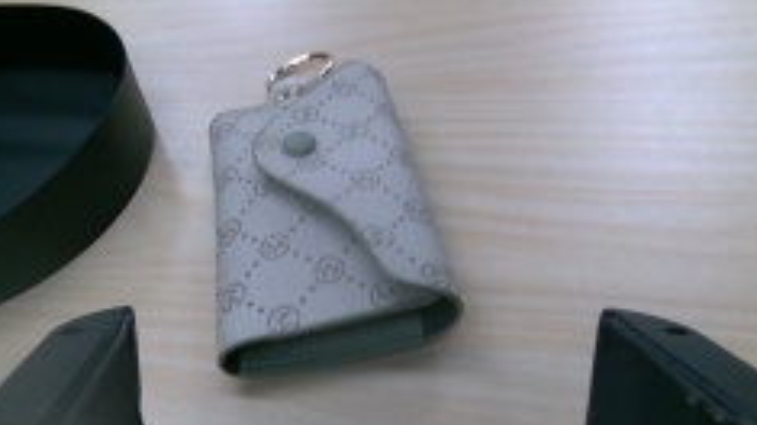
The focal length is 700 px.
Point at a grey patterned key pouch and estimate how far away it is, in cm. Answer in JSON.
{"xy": [323, 220], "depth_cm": 19.4}
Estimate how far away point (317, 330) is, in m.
0.179
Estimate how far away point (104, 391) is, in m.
0.087
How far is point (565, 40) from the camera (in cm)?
26.3
